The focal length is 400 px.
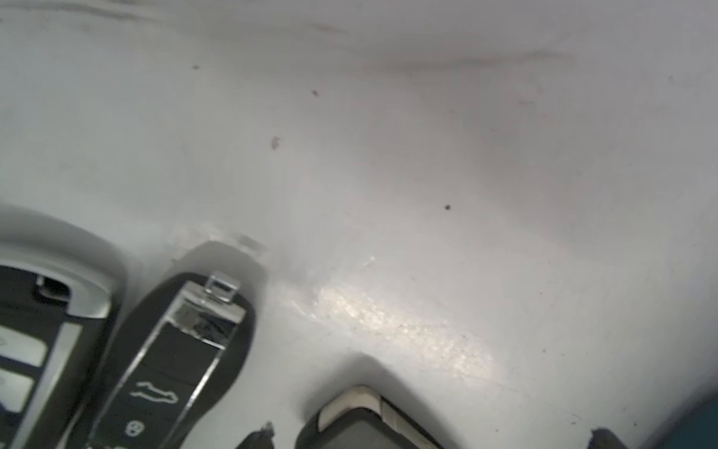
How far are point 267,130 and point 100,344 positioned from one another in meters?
0.073

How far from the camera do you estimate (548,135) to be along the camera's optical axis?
0.108 meters

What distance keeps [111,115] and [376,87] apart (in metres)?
0.065

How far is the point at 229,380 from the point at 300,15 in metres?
0.094

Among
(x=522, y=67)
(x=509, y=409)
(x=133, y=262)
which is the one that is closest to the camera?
(x=522, y=67)

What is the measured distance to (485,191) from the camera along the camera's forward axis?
0.114 meters

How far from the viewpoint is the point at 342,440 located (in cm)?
13.0

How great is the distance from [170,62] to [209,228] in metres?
0.041

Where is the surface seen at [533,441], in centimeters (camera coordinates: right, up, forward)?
(7.0, -8.1, 15.3)

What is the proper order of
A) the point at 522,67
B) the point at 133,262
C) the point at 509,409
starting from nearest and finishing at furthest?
the point at 522,67, the point at 133,262, the point at 509,409

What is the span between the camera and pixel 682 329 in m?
0.133

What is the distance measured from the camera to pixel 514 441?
6.00 inches

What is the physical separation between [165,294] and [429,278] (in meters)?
0.074

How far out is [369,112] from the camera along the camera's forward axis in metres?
0.106

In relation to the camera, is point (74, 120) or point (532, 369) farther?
point (532, 369)

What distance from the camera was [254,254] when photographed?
0.122 meters

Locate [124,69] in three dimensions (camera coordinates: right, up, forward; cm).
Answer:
(-5.4, 3.5, 10.4)

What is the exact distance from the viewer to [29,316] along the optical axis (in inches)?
4.51

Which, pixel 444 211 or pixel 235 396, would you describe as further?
pixel 235 396

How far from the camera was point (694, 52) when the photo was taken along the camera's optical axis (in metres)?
0.098

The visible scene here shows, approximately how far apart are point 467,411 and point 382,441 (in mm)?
37

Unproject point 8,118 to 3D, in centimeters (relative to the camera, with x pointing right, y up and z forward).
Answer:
(-8.2, 2.4, 10.9)
